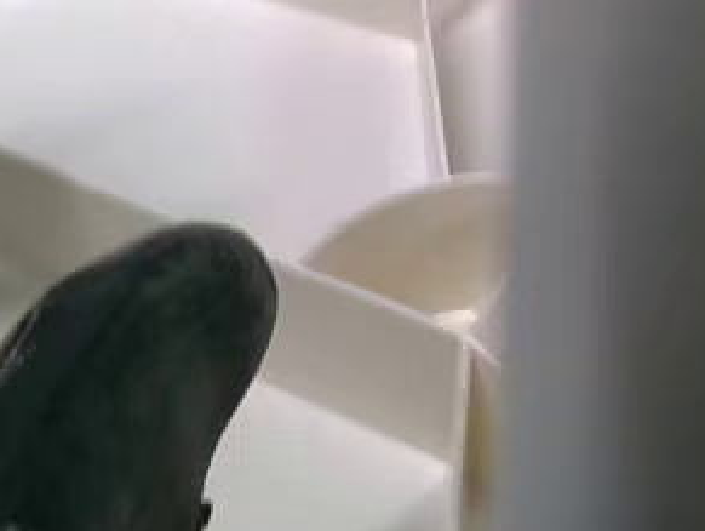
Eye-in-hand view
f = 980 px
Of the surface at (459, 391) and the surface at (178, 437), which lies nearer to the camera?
The closer one is the surface at (178, 437).
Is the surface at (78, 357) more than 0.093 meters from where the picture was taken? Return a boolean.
false
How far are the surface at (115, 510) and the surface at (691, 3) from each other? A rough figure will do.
About 0.05 meters apart.
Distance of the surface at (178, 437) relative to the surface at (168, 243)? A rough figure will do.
About 0.02 meters, straight-line.
